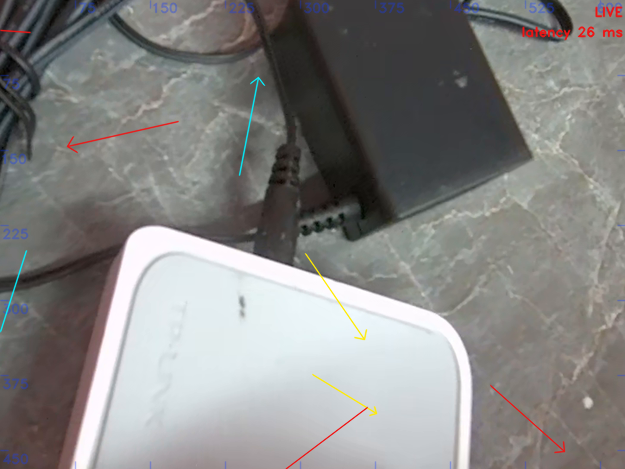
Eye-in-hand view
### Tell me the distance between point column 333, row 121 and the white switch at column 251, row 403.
Approx. 54 millimetres.

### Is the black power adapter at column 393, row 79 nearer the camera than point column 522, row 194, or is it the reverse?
The black power adapter at column 393, row 79.

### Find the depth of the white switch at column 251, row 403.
Approx. 94 millimetres.

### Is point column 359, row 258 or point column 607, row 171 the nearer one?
Point column 359, row 258.

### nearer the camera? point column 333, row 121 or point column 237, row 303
Point column 237, row 303.

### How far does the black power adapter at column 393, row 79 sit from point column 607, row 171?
Approx. 96 millimetres.

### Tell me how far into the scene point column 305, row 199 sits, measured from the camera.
Approx. 127 millimetres.

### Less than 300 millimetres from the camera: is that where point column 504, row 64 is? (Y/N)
Y.

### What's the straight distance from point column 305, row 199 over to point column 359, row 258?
Approx. 22 millimetres.

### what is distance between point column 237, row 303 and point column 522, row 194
Approx. 101 millimetres.

